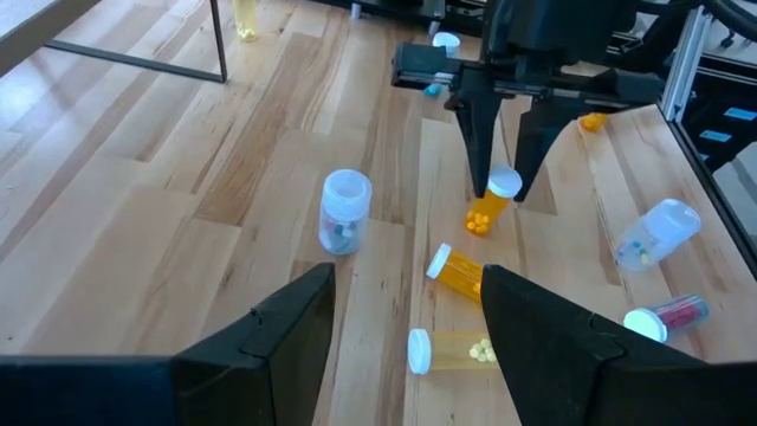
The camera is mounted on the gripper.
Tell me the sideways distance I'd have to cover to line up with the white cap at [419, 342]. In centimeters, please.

1.3 centimeters right.

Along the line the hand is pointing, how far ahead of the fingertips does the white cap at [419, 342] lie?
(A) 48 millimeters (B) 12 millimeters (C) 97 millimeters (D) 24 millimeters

C

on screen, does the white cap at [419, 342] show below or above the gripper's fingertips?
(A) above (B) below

B

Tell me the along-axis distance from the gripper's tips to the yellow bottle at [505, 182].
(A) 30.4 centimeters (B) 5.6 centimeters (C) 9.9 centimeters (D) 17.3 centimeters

D

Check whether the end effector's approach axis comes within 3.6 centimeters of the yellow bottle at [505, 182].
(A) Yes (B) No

B

